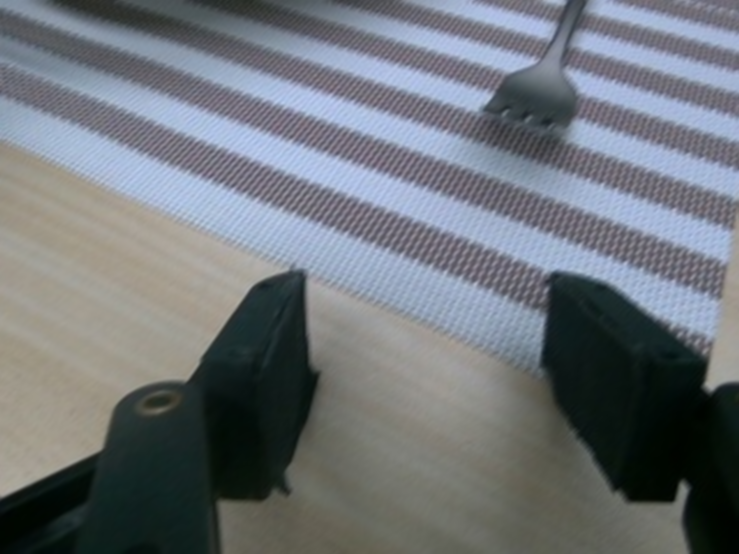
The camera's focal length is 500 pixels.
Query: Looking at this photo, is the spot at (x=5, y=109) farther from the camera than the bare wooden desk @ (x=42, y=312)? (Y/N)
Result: Y
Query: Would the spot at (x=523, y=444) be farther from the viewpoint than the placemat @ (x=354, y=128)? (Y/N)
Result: N
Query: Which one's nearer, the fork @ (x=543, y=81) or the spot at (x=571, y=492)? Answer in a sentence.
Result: Comparing how far the fork @ (x=543, y=81) and the spot at (x=571, y=492) are from the camera, the nearer is the spot at (x=571, y=492).
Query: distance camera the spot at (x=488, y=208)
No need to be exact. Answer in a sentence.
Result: Relative to the camera, the spot at (x=488, y=208) sits at a depth of 13 cm.
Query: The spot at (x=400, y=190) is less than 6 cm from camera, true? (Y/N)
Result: N
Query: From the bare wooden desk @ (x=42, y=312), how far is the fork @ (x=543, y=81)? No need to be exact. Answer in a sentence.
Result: The vector from the bare wooden desk @ (x=42, y=312) to the fork @ (x=543, y=81) has a length of 15 cm.
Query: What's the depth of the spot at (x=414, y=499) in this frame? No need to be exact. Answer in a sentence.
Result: From the viewpoint of this photo, the spot at (x=414, y=499) is 10 cm away.
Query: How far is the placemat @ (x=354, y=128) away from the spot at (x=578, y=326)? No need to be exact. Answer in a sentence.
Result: The 3D distance between the placemat @ (x=354, y=128) and the spot at (x=578, y=326) comes to 9 cm.
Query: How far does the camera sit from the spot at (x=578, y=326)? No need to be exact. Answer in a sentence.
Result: The spot at (x=578, y=326) lies at roughly 8 cm from the camera.
